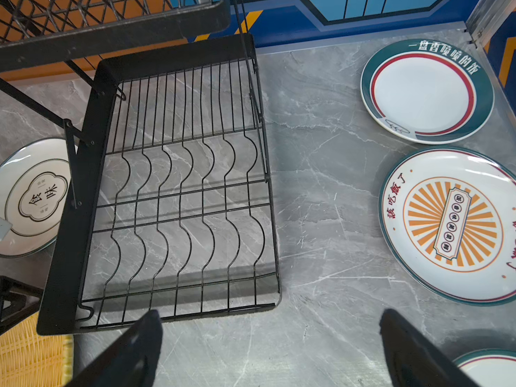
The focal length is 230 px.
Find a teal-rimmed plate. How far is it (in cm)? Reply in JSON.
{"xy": [426, 87], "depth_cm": 40.8}
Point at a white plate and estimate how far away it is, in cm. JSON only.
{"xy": [23, 195], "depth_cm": 42.1}
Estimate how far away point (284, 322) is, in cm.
31.4
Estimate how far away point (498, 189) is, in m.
0.33
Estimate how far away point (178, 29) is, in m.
0.17
